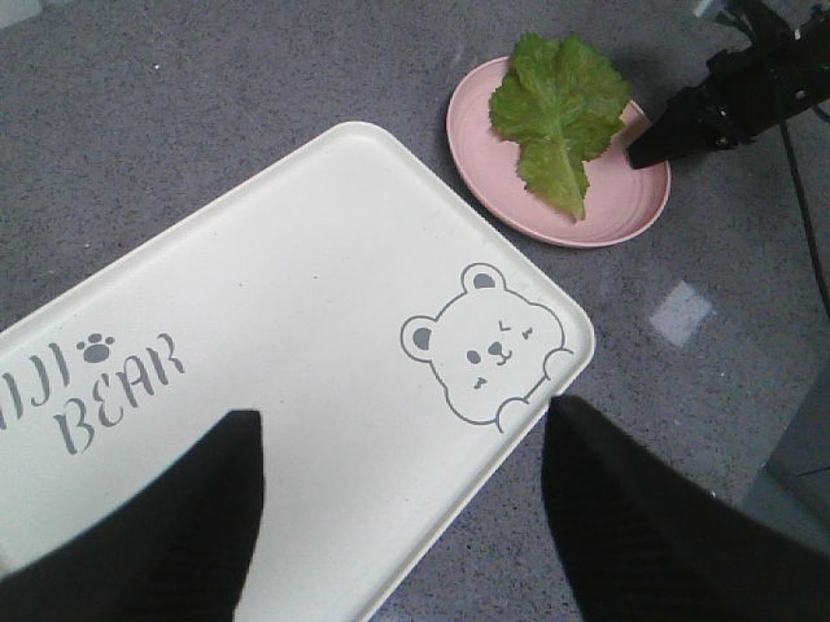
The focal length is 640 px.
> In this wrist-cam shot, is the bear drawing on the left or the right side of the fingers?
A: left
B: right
B
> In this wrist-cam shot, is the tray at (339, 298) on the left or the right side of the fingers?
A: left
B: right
A
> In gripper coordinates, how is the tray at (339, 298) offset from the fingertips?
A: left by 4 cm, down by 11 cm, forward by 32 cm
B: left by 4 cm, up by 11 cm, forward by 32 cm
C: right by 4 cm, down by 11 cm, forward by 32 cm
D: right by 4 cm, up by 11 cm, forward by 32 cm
A
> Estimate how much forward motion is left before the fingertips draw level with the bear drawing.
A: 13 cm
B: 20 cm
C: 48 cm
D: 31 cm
D
